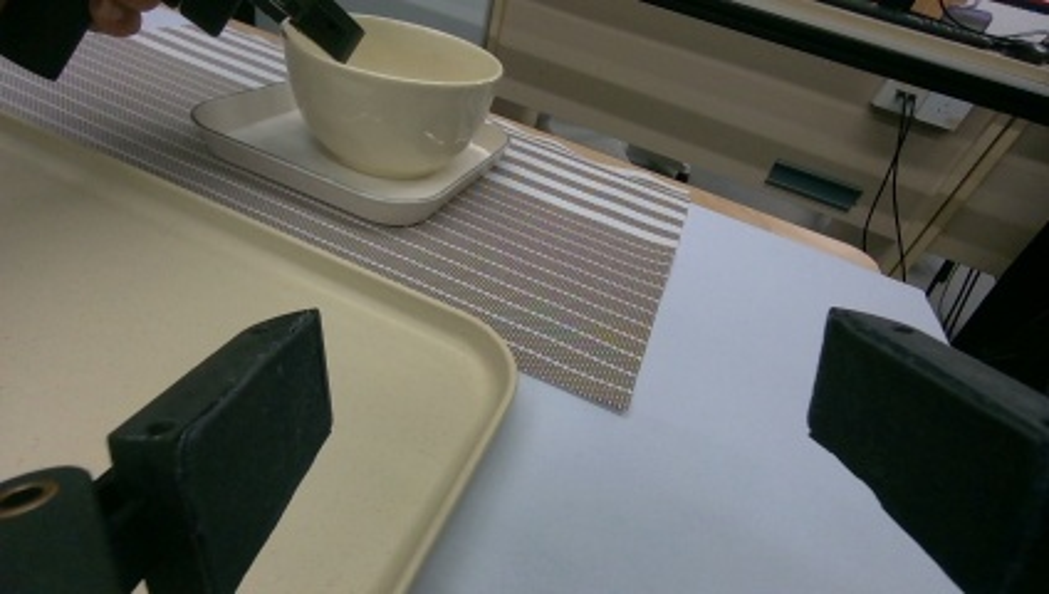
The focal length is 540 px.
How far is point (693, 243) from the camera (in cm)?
34.3
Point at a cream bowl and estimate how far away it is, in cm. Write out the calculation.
Location: (394, 105)
Edge pixels: (288, 73), (480, 121)
Size in pixels = √((480 - 288)² + (121 - 73)²) = 198 px
True size ≈ 10.0 cm
Distance = focal length × true size / size in pixels = 540 × 10.0 / 198 = 27.3 cm
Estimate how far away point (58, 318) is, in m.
0.180
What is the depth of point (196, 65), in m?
0.390
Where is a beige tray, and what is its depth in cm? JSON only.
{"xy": [144, 273], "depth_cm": 20.6}
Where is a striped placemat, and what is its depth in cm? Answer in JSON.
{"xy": [545, 253], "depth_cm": 29.1}
